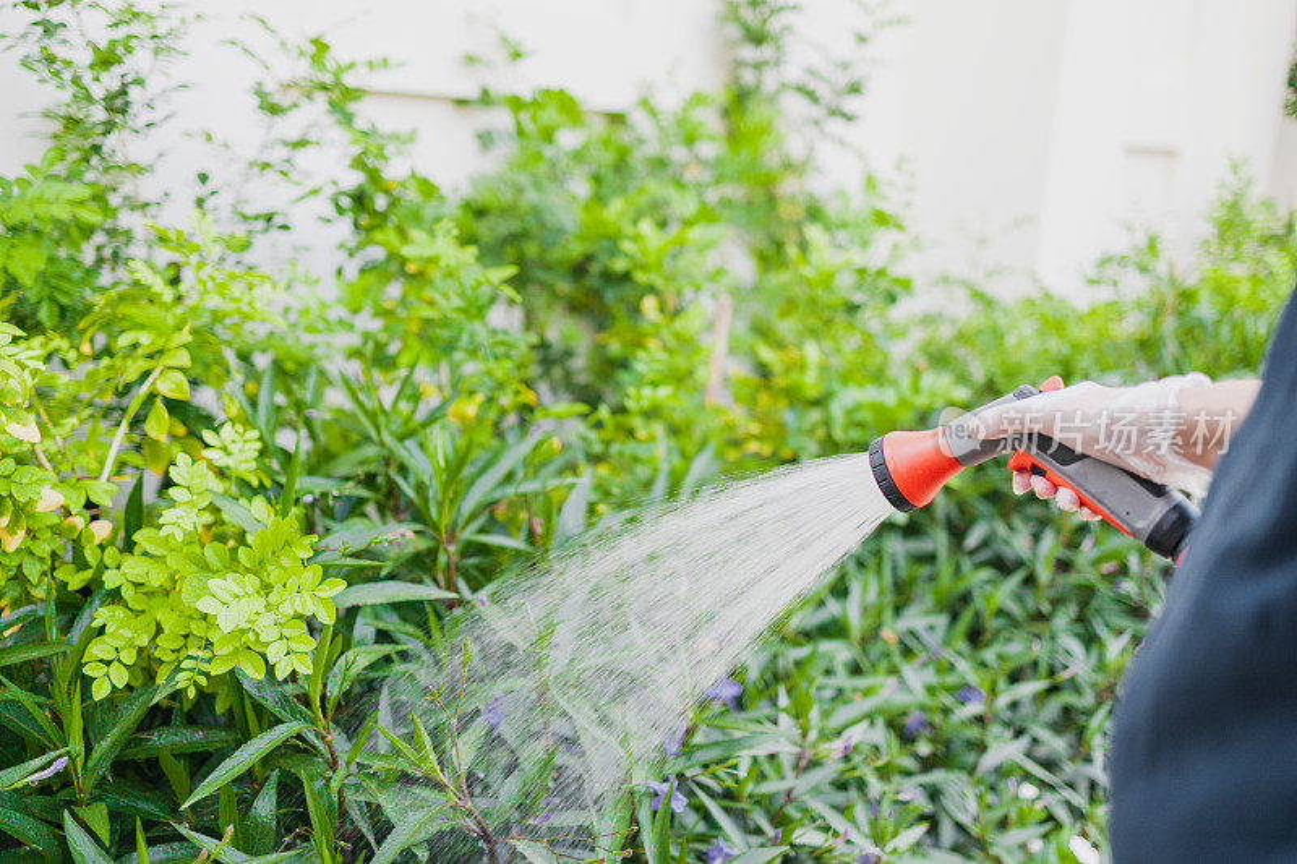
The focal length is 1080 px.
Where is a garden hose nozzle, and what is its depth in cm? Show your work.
Pixel: (1038, 457)
Edge pixels: (876, 441), (1197, 513)
Size in pixels = √((1197 − 876)² + (513 − 441)²) = 329 px
Physical size ≈ 19.8 cm
Distance from the camera = focal length × physical size ÷ size in pixels = 1080 × 19.8 ÷ 329 = 65.0 cm
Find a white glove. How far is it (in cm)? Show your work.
Pixel: (1108, 432)
Edge pixels: (981, 428), (1185, 433)
Size in pixels = √((1185 − 981)² + (433 − 428)²) = 204 px
Physical size ≈ 11.7 cm
Distance from the camera = focal length × physical size ÷ size in pixels = 1080 × 11.7 ÷ 204 = 61.9 cm
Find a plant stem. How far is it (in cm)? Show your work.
Pixel: (128, 422)
Edge pixels: (99, 480), (159, 365)
Size in pixels = √((159 − 99)² + (480 − 365)²) = 130 px
Physical size ≈ 8.9 cm
Distance from the camera = focal length × physical size ÷ size in pixels = 1080 × 8.9 ÷ 130 = 73.9 cm
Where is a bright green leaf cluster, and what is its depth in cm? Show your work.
Pixel: (209, 582)
Edge pixels: (102, 696), (258, 440)
Size in pixels = √((258 − 102)² + (696 − 440)²) = 300 px
Physical size ≈ 18.3 cm
Distance from the camera = focal length × physical size ÷ size in pixels = 1080 × 18.3 ÷ 300 = 65.9 cm
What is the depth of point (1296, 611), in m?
0.43
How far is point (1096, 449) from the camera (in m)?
0.63
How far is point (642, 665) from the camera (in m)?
0.81
